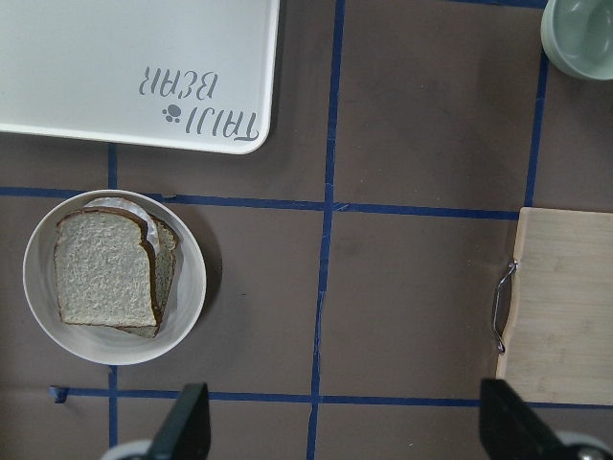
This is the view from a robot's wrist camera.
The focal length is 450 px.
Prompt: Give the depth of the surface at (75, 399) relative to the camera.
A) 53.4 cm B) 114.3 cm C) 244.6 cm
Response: A

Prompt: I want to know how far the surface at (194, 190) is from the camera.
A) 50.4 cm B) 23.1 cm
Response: A

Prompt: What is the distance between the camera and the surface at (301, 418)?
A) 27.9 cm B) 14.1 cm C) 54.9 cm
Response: C

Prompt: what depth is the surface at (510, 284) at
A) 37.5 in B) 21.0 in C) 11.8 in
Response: B

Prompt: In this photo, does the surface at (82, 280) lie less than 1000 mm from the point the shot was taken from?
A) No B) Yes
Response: B

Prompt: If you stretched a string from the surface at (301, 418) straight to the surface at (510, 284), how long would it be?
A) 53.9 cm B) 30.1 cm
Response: B

